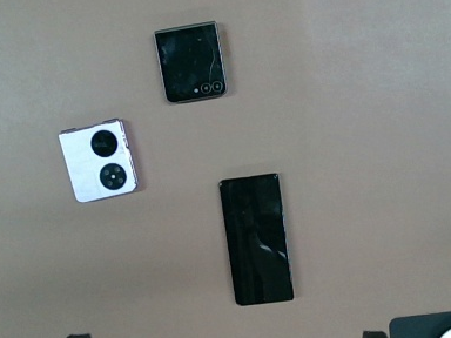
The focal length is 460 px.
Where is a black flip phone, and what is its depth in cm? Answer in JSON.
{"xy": [250, 200], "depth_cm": 54.7}
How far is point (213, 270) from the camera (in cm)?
56.2
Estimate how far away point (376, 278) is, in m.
0.56
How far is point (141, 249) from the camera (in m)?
0.56
